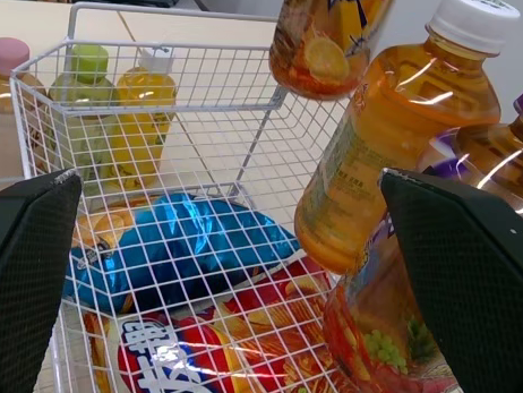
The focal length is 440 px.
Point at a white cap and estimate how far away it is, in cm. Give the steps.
Position in the image: (471, 19)
Opposite edges: (441, 3), (509, 37)
Span in the image = sqrt((509 - 441)^2 + (37 - 3)^2) = 76 px
True span ≈ 3.0 cm
Depth = focal length * true span / span in the image = 440 * 3.0 / 76 = 17.4 cm
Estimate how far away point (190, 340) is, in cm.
26.1
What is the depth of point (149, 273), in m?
0.29
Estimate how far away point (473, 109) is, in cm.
18.2
